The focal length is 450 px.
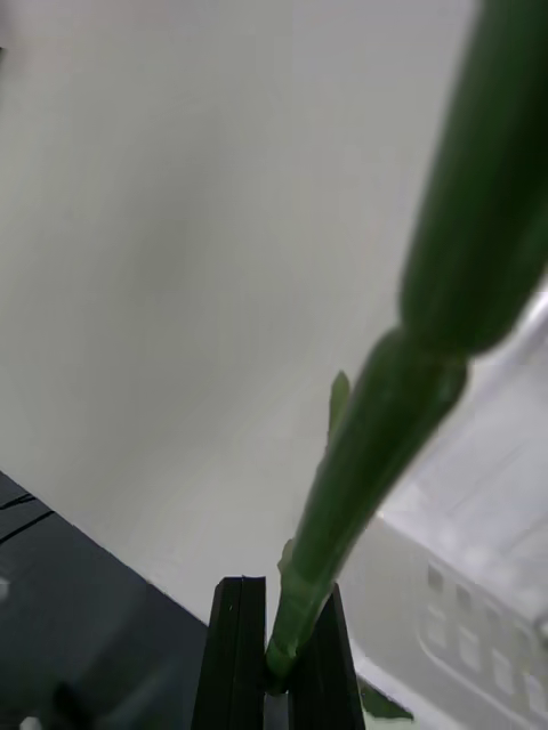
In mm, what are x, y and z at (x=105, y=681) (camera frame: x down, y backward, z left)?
(1254, -1763, 646)

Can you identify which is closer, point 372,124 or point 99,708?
point 372,124

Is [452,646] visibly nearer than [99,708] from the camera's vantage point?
Yes

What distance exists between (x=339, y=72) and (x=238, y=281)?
0.453 feet

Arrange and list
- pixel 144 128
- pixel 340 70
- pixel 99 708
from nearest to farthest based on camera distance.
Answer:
pixel 340 70
pixel 144 128
pixel 99 708

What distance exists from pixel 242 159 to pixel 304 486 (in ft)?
0.791

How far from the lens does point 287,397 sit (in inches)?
13.04

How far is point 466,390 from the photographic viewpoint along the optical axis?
0.954 ft

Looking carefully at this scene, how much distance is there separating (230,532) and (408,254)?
0.883 ft

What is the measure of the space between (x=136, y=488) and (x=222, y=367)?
5.96 inches

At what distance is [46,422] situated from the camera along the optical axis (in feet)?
1.325

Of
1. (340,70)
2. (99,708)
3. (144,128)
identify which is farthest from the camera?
(99,708)

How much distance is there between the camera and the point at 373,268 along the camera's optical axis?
0.285 metres

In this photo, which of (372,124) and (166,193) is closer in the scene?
(372,124)

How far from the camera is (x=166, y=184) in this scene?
0.302 metres

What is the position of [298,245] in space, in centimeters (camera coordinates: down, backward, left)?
(-7.9, -29.3, -2.0)

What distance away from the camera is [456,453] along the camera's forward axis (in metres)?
0.306

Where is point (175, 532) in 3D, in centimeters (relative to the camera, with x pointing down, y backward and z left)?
(15.1, -40.7, 8.4)

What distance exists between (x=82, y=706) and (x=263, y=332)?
2.256 metres

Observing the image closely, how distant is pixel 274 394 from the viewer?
33.3 centimetres

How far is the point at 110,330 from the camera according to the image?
0.353 metres

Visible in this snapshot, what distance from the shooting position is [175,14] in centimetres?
26.7

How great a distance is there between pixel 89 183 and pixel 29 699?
8.060 feet
